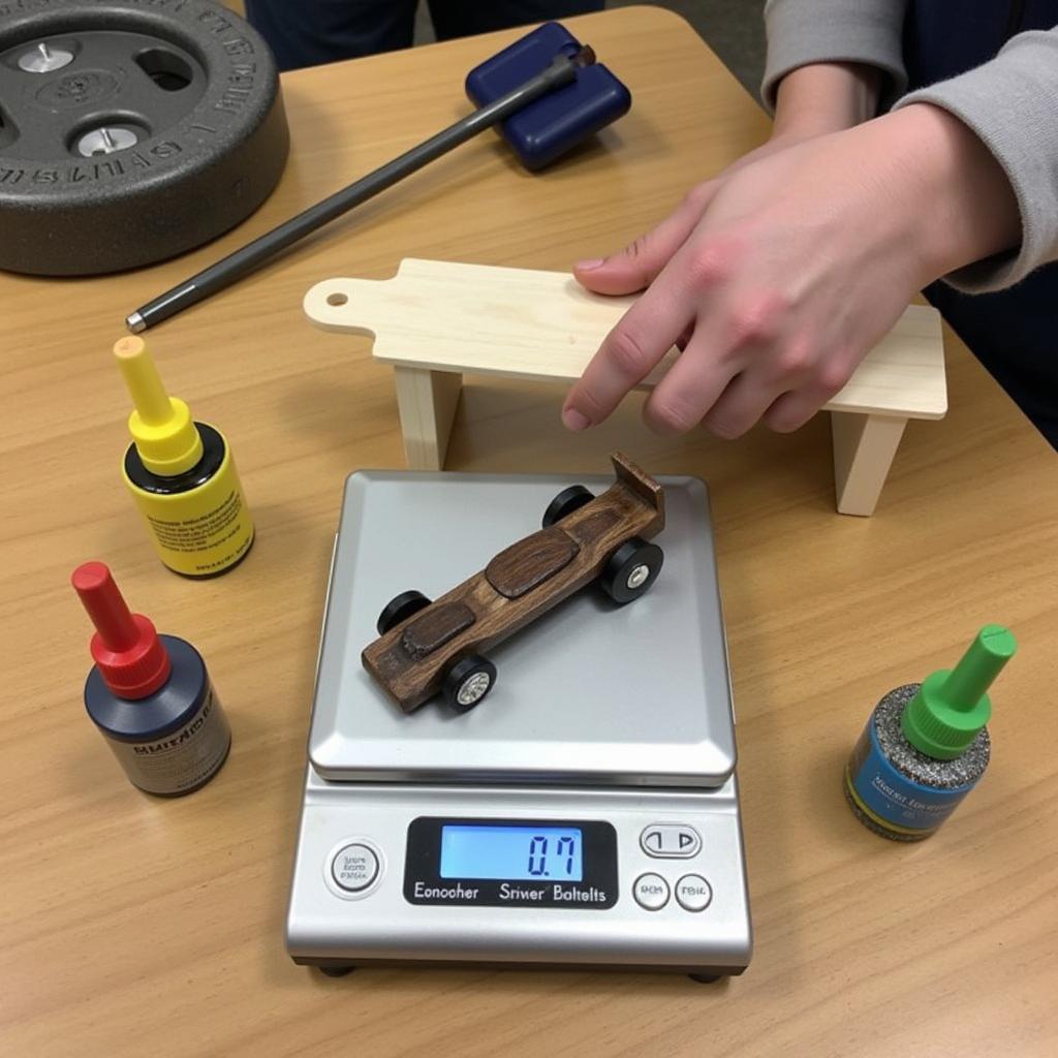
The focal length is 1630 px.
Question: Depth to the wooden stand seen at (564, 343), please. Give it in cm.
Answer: The wooden stand seen at (564, 343) sits about 77.1cm away.

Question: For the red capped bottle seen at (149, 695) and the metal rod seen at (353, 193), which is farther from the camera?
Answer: The metal rod, it's more distant.

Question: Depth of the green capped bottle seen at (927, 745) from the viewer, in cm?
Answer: That's 65.3cm.

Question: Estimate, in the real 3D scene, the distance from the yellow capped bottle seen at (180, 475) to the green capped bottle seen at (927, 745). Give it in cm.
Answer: Roughly 34.2cm.

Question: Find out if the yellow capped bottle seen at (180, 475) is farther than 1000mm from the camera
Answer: Nope

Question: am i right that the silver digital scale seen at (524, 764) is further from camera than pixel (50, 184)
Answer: Nope

